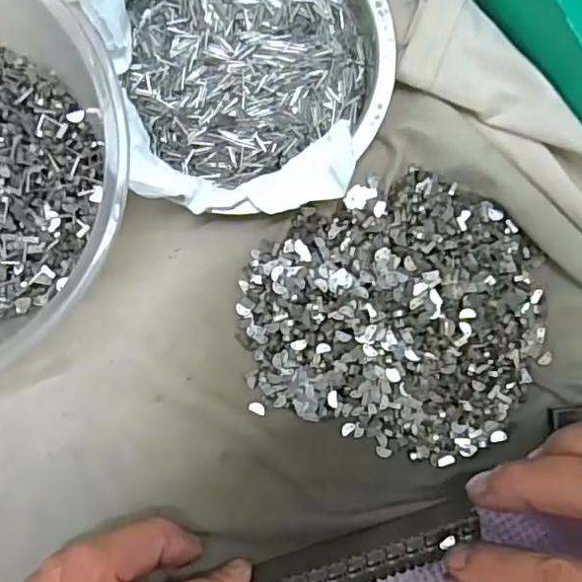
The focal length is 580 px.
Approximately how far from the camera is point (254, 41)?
0.784 feet

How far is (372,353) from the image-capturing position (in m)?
0.238

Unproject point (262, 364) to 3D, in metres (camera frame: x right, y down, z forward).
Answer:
(-0.012, 0.030, 0.238)

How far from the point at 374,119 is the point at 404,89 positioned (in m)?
0.027

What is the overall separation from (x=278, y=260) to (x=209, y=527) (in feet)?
0.361

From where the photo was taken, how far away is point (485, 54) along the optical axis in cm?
23.3

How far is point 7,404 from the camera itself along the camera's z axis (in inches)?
8.97

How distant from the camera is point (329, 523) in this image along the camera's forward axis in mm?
239

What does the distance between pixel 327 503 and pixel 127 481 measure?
0.081m

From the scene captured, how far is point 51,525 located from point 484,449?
17.7 centimetres

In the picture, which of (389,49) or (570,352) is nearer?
(389,49)

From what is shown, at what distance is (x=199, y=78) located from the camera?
237mm

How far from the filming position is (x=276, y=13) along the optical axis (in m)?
0.239

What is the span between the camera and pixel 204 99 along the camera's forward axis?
23.8cm

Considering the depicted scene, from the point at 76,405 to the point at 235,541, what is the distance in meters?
0.084

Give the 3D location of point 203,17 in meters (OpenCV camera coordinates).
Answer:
(-0.036, -0.114, 0.235)

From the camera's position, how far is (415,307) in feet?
0.763

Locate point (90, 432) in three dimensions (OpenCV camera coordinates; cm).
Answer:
(-8.1, 5.7, 23.3)
